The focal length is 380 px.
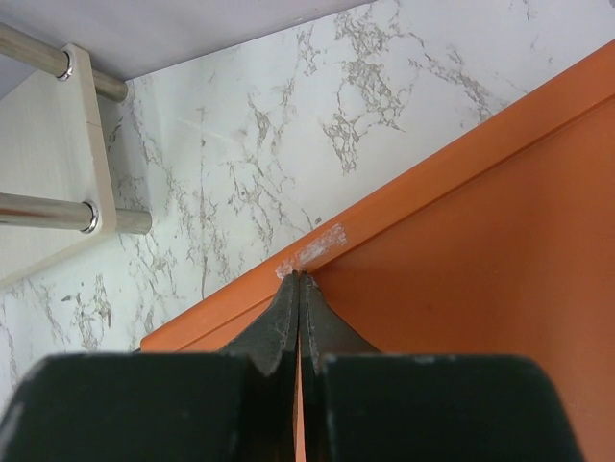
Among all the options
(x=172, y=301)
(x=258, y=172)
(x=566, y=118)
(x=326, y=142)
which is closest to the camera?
(x=566, y=118)

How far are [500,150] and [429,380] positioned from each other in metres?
0.112

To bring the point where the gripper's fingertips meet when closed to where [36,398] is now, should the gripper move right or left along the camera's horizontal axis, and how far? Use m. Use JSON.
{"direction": "left", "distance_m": 0.022}

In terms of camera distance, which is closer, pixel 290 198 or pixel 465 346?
pixel 465 346

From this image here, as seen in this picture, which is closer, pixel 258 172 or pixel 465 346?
pixel 465 346

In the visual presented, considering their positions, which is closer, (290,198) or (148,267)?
(290,198)

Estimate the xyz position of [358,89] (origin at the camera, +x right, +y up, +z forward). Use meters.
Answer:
(0.043, 0.116, 0.304)

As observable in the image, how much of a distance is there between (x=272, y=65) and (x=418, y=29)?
130mm

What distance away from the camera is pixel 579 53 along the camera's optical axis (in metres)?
0.240

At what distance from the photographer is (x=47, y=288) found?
1.544 ft

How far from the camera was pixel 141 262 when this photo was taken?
15.77 inches

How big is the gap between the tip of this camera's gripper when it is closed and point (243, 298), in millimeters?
30

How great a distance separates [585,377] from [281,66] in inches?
12.36

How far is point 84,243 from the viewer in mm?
353

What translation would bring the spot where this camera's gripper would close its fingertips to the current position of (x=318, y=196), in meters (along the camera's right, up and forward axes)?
(0.013, 0.051, 0.166)

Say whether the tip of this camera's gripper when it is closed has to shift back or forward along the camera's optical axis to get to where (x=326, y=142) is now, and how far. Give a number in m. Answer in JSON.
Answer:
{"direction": "forward", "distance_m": 0.165}

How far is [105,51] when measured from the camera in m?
0.385

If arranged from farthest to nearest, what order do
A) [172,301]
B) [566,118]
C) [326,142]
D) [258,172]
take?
[172,301], [258,172], [326,142], [566,118]

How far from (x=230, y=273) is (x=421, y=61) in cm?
24.0

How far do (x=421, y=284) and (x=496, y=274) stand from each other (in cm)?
2.5

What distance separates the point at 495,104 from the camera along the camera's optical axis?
26.0 cm

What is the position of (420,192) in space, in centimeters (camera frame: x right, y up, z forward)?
(4.1, 1.4, 13.4)

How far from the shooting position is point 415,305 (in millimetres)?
138

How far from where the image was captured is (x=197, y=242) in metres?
0.369

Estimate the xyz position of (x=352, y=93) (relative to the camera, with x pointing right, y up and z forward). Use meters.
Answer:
(0.038, 0.113, 0.307)

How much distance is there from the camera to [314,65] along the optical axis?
323mm
